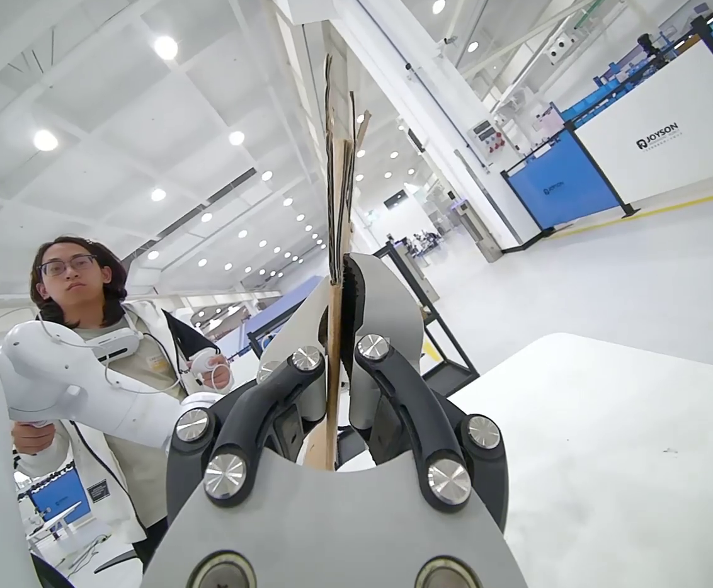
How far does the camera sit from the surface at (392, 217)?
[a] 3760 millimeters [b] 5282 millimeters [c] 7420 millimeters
b
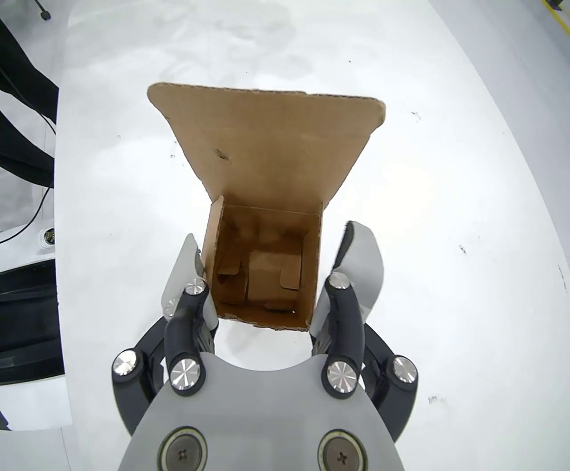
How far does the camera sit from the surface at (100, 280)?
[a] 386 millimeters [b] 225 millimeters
b
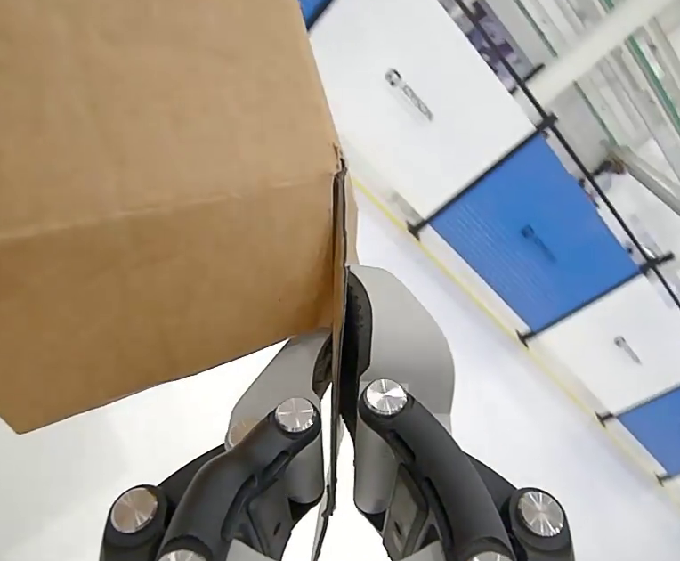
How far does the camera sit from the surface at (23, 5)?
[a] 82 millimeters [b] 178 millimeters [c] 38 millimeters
a
